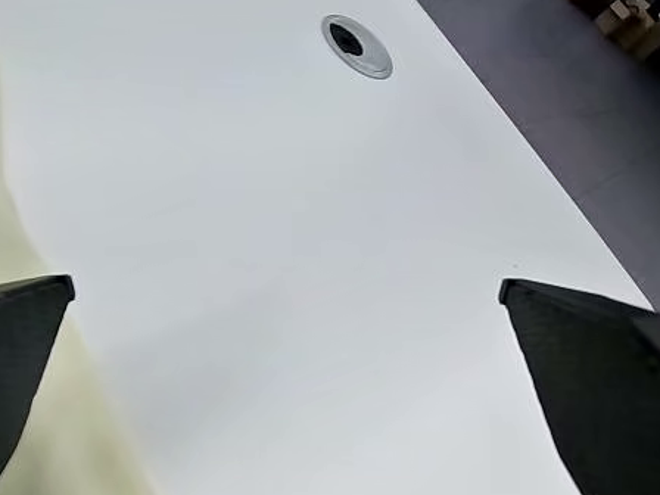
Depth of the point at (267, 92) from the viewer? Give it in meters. around 0.241 meters
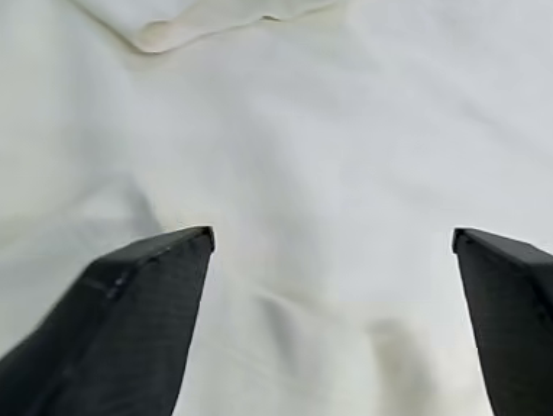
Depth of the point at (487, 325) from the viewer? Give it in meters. around 0.080 meters
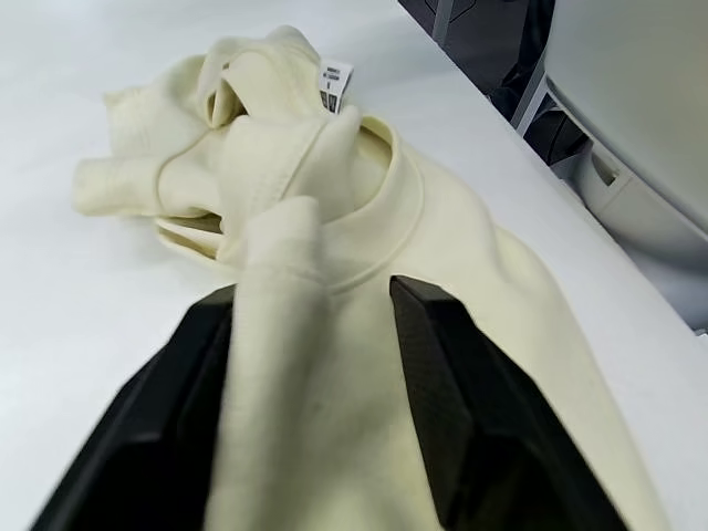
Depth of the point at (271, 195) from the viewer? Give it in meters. around 0.095 meters
